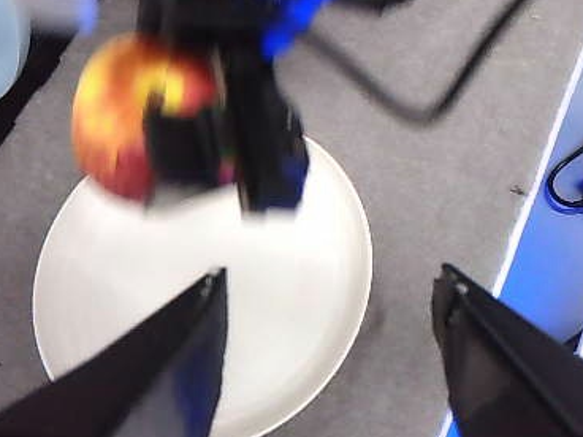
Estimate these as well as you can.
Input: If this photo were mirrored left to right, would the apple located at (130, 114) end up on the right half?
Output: yes
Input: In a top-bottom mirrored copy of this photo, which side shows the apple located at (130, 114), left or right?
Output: left
